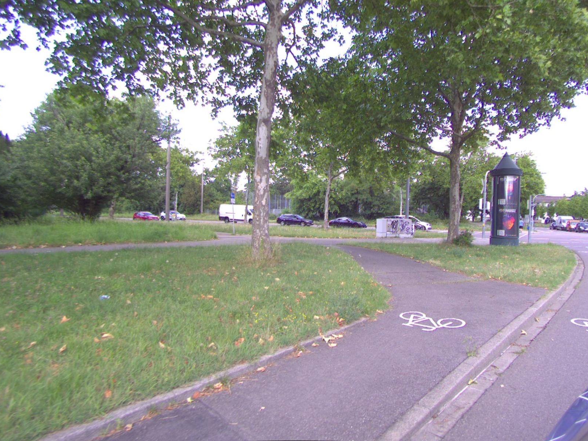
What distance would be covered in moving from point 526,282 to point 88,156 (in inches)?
830

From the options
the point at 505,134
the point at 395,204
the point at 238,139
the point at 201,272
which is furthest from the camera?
the point at 395,204

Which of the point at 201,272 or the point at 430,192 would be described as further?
the point at 430,192

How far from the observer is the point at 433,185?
60948 mm

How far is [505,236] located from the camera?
20.9 metres

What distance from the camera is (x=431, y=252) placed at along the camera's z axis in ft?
41.4

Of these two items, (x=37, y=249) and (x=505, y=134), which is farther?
(x=505, y=134)

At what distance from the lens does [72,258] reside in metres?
9.37

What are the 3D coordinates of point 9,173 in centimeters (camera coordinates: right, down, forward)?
(-1442, -231, 1860)

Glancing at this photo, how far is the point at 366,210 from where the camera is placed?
60972 millimetres

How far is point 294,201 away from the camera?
61.6 meters

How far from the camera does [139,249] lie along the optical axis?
1180 cm

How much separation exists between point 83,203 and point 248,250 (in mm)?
18883

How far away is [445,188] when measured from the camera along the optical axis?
5843 cm

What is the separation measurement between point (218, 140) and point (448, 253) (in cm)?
2888

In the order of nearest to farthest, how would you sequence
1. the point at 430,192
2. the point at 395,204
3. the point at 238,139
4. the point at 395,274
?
the point at 395,274 → the point at 238,139 → the point at 395,204 → the point at 430,192

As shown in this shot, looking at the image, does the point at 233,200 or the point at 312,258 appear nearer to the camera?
the point at 312,258

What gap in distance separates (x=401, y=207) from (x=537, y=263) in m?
46.0

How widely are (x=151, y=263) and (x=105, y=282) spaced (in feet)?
9.12

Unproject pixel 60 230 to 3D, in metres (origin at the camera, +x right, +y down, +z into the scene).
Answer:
(-8.83, 0.38, 13.89)

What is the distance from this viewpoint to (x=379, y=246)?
51.9 ft

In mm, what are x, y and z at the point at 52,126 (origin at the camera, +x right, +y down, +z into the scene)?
(-14690, -5523, 22297)

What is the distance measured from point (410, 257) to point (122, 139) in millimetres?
19219
